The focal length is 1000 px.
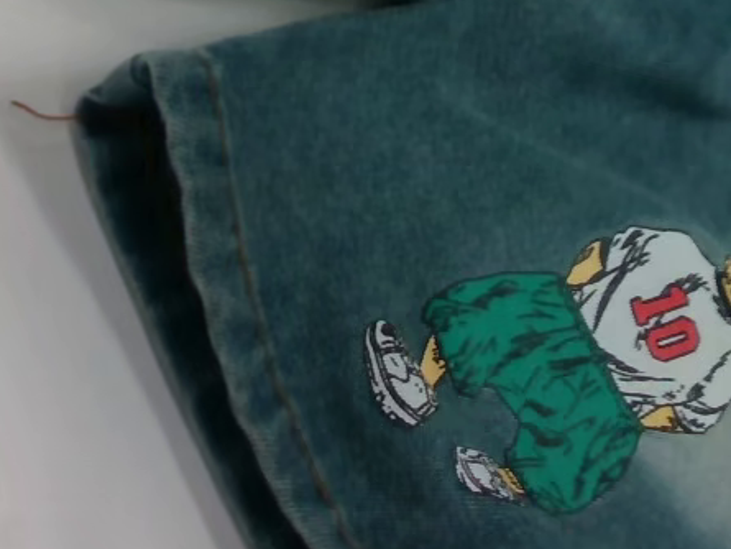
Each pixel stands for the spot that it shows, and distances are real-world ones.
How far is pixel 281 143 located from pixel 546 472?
97 millimetres

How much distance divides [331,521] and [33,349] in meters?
0.06

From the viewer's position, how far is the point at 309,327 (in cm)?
20.9

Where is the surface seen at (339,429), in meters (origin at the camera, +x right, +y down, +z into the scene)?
(-0.005, 0.031, 0.203)

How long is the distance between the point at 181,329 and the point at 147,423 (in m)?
0.02

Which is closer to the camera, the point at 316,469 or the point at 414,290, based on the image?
the point at 316,469

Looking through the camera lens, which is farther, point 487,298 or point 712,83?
point 712,83

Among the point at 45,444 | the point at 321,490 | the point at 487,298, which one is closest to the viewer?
the point at 45,444

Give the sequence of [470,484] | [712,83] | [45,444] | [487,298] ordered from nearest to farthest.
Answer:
[45,444], [470,484], [487,298], [712,83]

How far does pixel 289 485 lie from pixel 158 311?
1.65 inches

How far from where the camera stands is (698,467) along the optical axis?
267 millimetres

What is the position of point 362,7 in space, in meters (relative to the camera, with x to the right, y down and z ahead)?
(-0.001, -0.069, 0.257)

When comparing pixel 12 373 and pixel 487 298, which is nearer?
pixel 12 373

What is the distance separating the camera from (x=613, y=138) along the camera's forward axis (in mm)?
310

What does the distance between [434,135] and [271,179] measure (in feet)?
0.19

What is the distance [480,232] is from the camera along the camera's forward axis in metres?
0.25

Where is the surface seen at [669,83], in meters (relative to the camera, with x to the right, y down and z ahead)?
(0.094, -0.060, 0.313)

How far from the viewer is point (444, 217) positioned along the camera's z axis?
0.25 metres

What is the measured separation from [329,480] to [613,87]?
16.8cm

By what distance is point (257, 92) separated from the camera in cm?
21.7

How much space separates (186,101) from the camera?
19.4 cm

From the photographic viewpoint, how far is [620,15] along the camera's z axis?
295 millimetres

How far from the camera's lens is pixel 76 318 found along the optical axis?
185 millimetres
